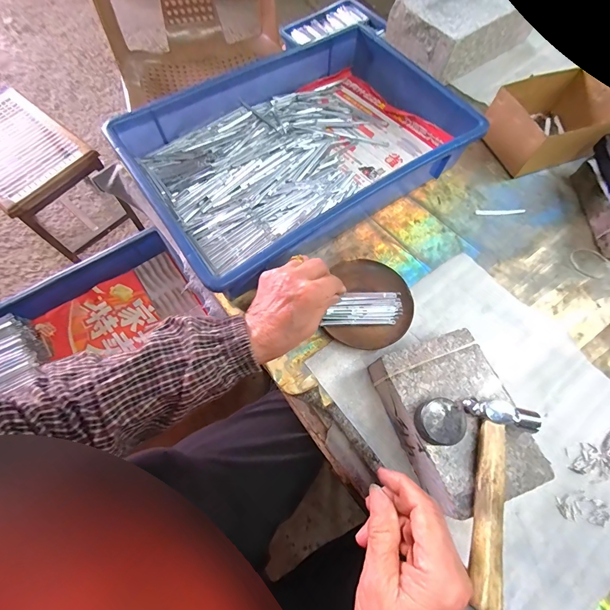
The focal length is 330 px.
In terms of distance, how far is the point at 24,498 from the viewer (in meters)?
0.324

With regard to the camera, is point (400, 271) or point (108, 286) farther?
point (108, 286)

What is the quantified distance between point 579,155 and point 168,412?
2.166 ft

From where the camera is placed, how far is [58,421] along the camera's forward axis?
256mm

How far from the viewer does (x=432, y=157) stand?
407mm

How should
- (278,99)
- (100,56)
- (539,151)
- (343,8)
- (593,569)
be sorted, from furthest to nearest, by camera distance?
(100,56), (343,8), (278,99), (539,151), (593,569)

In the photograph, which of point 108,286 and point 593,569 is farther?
point 108,286

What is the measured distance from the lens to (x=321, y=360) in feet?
1.204

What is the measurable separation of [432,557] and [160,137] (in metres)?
0.546

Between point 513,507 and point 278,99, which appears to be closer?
point 513,507

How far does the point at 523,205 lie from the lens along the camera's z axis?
0.476m

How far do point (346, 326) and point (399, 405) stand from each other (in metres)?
0.109

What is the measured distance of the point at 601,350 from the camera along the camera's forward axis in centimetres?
39.0

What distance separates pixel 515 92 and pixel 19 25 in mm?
1983

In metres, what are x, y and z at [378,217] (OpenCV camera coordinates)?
(0.104, -0.124, 0.461)

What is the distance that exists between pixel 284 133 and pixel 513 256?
0.365m

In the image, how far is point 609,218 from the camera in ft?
1.425

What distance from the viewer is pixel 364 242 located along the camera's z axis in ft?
1.446

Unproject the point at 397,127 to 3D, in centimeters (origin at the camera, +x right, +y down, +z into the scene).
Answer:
(14.8, -28.4, 52.3)

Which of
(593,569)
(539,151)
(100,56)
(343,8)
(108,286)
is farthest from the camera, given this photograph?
(100,56)

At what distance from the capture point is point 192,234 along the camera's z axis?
0.418 metres

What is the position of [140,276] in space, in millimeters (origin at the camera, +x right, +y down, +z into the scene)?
(-362, -64, 716)

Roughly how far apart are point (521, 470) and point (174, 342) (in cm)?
32.7
